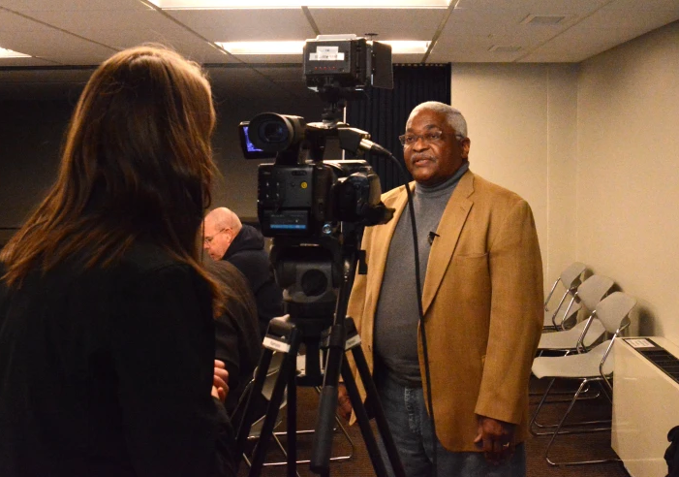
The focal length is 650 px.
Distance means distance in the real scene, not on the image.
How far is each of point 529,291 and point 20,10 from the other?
3.13 meters

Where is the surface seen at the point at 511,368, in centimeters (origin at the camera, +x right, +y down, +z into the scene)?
(46, 35, 174)

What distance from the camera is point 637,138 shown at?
4040 mm

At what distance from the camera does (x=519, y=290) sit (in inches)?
68.8

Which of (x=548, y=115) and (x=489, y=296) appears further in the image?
(x=548, y=115)

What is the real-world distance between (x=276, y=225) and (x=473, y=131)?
4261 mm

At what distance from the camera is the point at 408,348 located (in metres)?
1.86

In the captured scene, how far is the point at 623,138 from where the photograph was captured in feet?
14.1

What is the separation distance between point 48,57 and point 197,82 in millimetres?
4879

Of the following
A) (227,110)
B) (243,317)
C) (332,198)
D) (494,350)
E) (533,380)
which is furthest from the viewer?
(227,110)

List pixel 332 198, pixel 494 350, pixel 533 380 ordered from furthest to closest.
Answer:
pixel 533 380 > pixel 494 350 > pixel 332 198

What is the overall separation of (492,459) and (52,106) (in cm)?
822

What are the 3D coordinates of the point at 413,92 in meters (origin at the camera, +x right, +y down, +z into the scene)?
(0.62, -1.23, 5.52)

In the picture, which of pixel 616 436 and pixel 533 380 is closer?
pixel 616 436

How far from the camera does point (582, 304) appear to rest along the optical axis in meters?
4.83

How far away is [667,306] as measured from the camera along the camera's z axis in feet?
12.0

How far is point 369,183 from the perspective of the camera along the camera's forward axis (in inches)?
50.2

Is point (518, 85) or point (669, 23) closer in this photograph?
point (669, 23)

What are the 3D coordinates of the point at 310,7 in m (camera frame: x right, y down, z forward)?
(-0.15, -1.22, 3.46)

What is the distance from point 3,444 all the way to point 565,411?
4.11 metres

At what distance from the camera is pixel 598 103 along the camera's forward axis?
4782 millimetres

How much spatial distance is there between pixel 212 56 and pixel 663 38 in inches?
126

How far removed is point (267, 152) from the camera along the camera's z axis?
1.22 m
